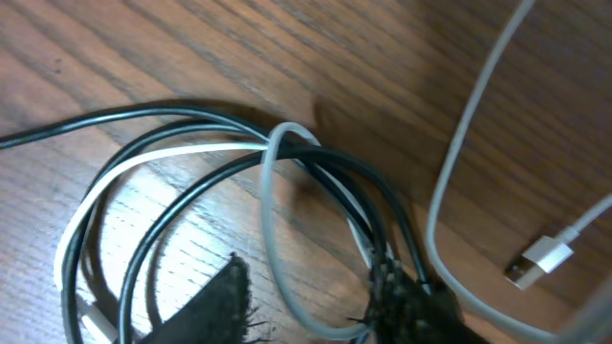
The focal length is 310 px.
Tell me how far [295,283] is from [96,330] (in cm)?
8.9

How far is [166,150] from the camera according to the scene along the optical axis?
122 millimetres

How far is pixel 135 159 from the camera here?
122 mm

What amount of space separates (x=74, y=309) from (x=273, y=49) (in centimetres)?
13.2

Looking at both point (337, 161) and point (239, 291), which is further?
point (337, 161)

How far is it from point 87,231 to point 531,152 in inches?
7.47

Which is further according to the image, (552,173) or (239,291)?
(552,173)

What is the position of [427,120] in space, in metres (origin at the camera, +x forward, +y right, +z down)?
(0.128, 0.052, -0.021)

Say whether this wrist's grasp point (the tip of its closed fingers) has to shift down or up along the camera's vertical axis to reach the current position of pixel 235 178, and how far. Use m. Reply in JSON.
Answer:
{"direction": "up", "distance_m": 0.032}

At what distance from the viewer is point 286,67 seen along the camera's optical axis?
122 mm

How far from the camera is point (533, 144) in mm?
133

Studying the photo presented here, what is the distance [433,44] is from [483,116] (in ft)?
0.120

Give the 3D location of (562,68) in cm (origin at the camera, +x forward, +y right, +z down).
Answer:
(12.8, 10.8, -4.3)

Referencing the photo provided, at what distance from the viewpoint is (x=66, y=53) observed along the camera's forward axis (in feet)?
0.382

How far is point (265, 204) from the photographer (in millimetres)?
129

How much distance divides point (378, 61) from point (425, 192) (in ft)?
0.191

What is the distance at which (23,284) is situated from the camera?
0.422 ft

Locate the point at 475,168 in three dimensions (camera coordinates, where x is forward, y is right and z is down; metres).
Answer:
(0.133, 0.074, -0.001)

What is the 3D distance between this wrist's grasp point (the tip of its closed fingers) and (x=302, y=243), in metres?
0.038

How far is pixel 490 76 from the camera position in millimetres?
127

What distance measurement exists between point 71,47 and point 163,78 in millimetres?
36

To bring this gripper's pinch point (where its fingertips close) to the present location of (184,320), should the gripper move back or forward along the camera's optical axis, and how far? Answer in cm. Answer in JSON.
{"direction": "back", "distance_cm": 3.1}

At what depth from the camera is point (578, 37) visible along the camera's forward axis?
127 mm

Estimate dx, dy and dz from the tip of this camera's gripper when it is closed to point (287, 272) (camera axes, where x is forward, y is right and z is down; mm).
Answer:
(40, -7, 10)

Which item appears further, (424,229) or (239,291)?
(424,229)
